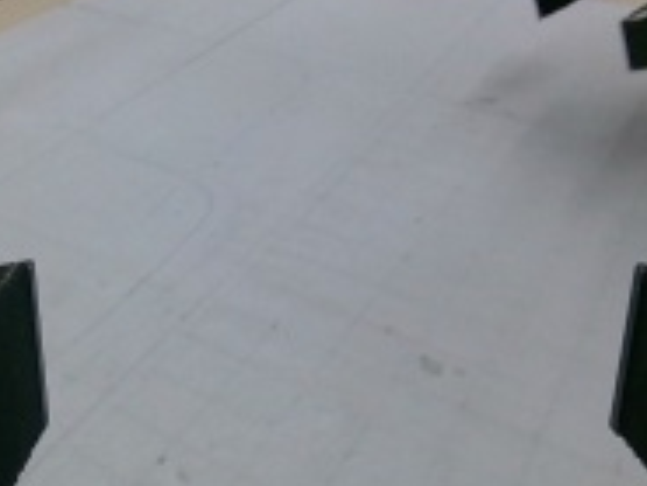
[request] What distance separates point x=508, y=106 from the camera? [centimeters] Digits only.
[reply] 41.6
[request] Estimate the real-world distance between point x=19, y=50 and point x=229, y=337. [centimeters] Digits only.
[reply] 28.1
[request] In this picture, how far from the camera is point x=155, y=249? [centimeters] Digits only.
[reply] 30.6
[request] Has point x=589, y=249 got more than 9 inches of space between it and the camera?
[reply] yes
